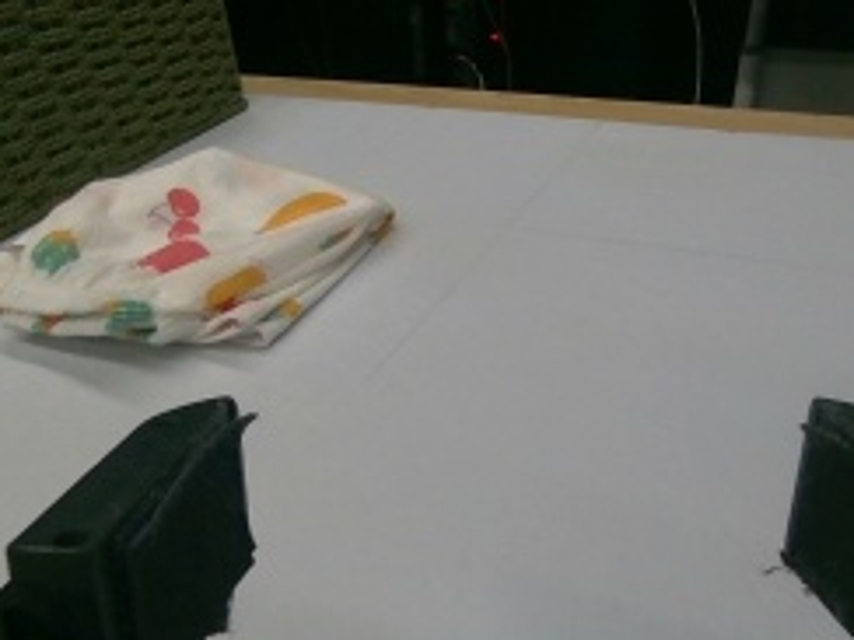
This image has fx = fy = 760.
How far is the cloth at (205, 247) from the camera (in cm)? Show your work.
Physical size ≈ 15.5 cm
Edge pixels: (16, 241), (362, 252)
Apparent size = √((362 - 16)² + (252 - 241)²) = 346 px
Distance = focal length × physical size / apparent size = 760 × 15.5 / 346 = 34.0 cm
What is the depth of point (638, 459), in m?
0.24
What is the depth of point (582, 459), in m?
0.24
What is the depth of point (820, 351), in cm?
27.5
